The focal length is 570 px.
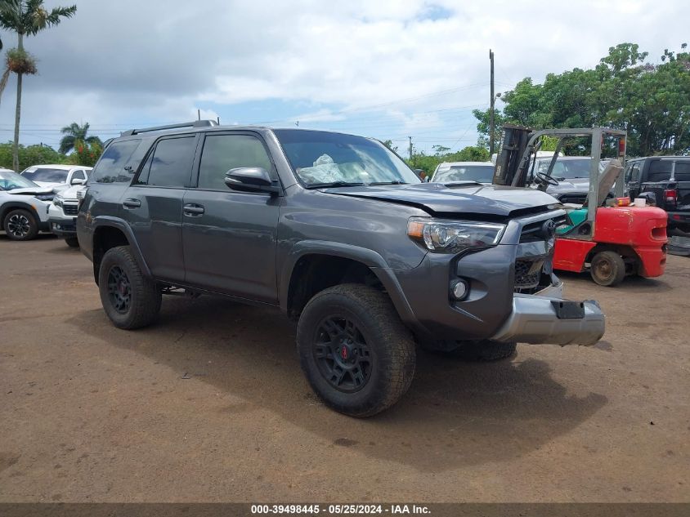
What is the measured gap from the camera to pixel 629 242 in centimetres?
784

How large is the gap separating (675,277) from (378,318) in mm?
7452

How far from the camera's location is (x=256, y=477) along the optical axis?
2994mm

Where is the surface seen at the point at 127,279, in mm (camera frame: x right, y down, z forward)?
(-2092, 204, 5459)

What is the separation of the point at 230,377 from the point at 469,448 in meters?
1.96

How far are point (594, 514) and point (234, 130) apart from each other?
3611 mm

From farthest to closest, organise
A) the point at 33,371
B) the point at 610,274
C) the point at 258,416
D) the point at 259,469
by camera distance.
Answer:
the point at 610,274 > the point at 33,371 > the point at 258,416 > the point at 259,469

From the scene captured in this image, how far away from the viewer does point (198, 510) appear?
2.70m

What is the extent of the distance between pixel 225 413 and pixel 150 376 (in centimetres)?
95

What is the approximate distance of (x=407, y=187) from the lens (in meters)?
4.20

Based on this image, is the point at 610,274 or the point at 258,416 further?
the point at 610,274

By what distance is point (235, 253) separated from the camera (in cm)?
434

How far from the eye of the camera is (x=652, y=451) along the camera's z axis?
3324 millimetres

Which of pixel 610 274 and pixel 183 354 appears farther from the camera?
pixel 610 274

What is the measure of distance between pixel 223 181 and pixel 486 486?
2977 mm

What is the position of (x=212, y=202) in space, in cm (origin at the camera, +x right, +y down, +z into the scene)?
(-105, -44, 451)

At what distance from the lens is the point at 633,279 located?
8777mm

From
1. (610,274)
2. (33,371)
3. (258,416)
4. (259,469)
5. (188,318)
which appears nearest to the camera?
(259,469)

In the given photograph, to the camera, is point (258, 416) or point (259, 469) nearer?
point (259, 469)

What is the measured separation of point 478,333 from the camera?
10.9 feet

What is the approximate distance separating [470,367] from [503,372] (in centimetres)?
26

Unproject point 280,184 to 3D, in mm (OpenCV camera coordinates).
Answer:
(-468, -530, 4097)

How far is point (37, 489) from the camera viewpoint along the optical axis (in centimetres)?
287
